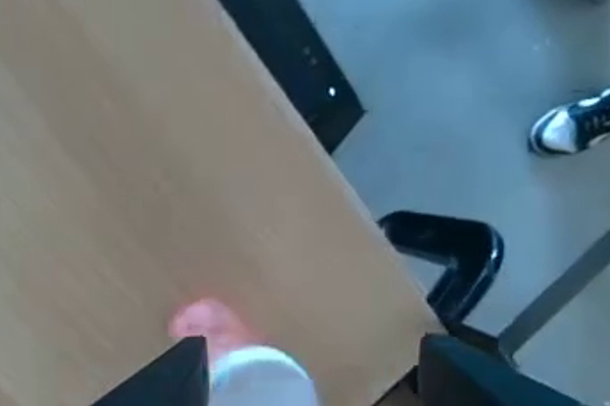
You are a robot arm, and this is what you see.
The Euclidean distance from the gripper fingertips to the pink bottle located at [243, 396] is 1.8 centimetres.
